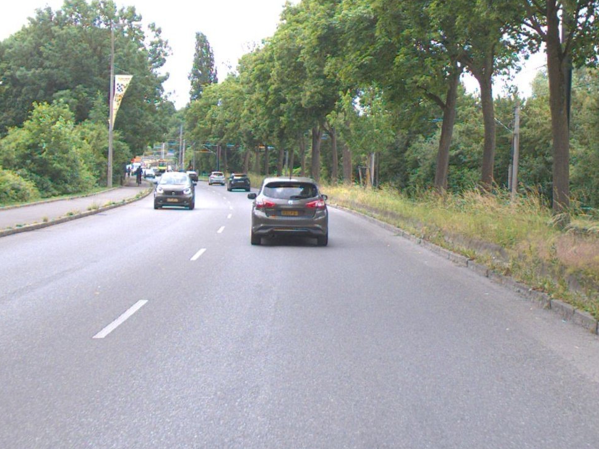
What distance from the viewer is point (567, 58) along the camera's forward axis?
22.8m

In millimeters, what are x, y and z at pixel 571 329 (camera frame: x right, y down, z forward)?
(2869, 1062, 10461)

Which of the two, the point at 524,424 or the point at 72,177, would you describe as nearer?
the point at 524,424

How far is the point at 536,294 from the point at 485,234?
661 centimetres

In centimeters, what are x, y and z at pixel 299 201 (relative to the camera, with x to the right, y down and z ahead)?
(-1, -49, 2195)

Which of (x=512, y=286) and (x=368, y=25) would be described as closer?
(x=512, y=286)

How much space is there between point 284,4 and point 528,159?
76.1 ft

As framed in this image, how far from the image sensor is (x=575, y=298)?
11.6 meters

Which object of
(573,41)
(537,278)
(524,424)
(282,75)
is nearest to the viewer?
(524,424)

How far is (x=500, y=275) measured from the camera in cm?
1558

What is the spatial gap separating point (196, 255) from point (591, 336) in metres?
11.0

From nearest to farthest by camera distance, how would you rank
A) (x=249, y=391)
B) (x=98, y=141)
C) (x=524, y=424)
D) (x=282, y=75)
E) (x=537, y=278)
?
(x=524, y=424), (x=249, y=391), (x=537, y=278), (x=282, y=75), (x=98, y=141)

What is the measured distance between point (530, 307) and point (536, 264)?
167cm

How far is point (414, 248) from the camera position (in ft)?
74.2

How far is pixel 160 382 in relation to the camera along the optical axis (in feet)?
25.1

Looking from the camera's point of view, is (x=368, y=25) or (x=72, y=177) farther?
(x=72, y=177)

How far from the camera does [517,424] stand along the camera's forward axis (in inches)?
253

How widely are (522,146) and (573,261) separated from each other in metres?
60.7

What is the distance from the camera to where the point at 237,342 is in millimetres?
9549

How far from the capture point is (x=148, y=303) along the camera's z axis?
40.6 feet

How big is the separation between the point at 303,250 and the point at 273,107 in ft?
171

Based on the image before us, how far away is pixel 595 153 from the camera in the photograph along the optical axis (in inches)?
2203

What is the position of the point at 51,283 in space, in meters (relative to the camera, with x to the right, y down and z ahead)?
(-3.55, 0.80, 14.63)
